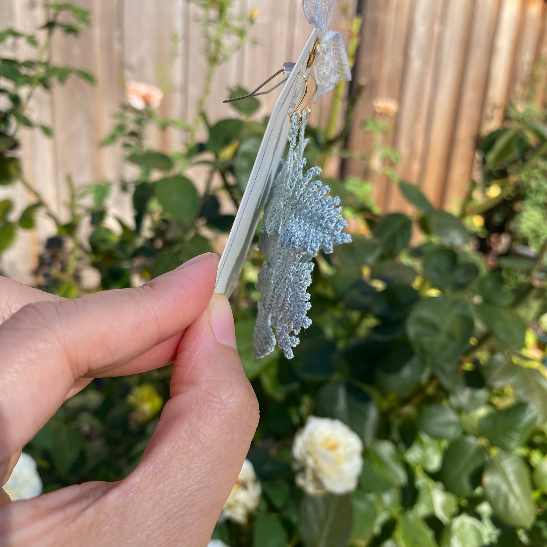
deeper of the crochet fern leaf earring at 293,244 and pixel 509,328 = Pixel 509,328.
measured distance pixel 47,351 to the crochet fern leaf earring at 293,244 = 61 mm.
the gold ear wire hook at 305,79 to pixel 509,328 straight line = 128 mm.
